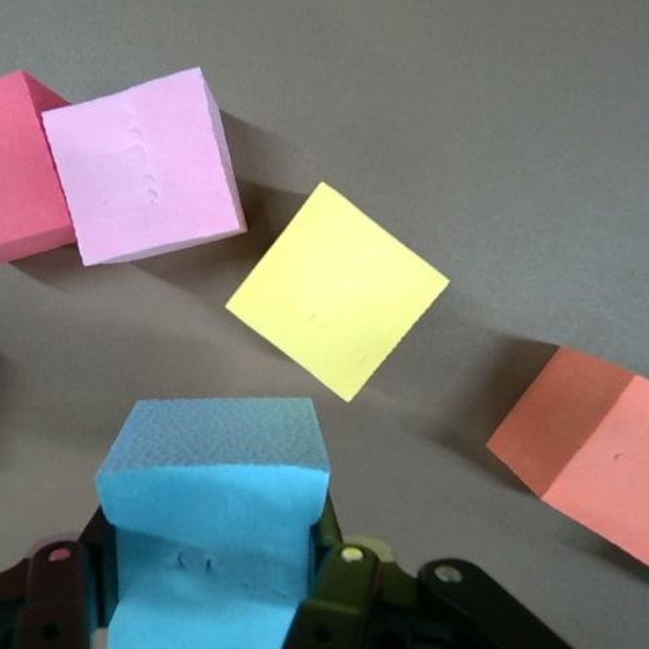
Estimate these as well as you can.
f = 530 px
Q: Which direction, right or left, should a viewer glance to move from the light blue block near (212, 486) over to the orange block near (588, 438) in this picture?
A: right
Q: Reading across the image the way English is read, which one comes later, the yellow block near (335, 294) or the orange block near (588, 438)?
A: the orange block
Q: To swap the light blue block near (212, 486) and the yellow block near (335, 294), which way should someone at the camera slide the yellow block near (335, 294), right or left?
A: left
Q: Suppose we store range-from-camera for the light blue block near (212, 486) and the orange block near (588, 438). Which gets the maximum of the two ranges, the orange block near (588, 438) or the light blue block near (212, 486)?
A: the orange block
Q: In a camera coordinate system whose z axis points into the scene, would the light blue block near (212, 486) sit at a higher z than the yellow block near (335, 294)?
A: no
